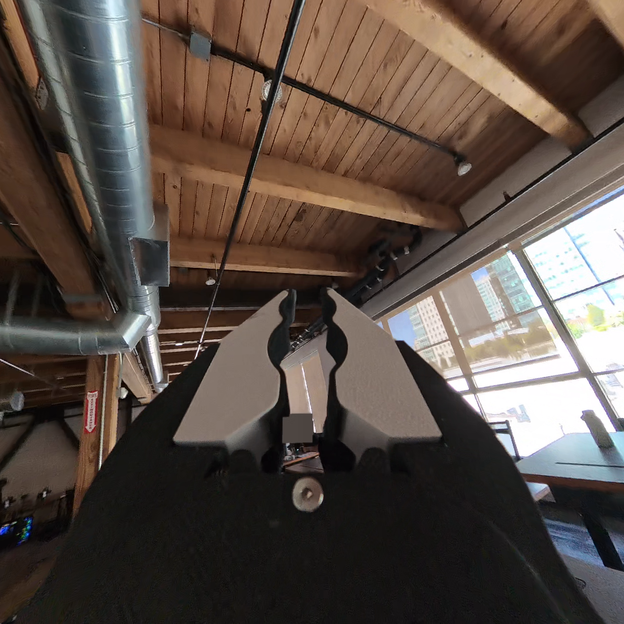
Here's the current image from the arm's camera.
From where this photo was taken, how far away is the wooden ceiling at column 354, row 78?
(A) 1.8 meters
(B) 1.1 meters
A
What's the camera depth reading for the spot at pixel column 290, row 99?
(A) 1.8 meters
(B) 1.0 meters
A
In this picture, how far from the camera is the spot at pixel column 62, row 83?
(A) 1.0 meters
(B) 0.3 meters
(C) 0.5 meters
A
Determine whether the spot at pixel column 397, row 363 is positioned at a distance of less than 0.16 meters from the camera.
(A) No
(B) Yes
B
Along the viewing direction, how far away is the spot at pixel column 323, row 233?
(A) 6.4 meters
(B) 1.8 meters
(C) 3.3 meters
C
How far is the wooden ceiling at column 354, row 78 away from the spot at pixel column 397, row 363?
(A) 2.4 meters
(B) 1.6 meters
A
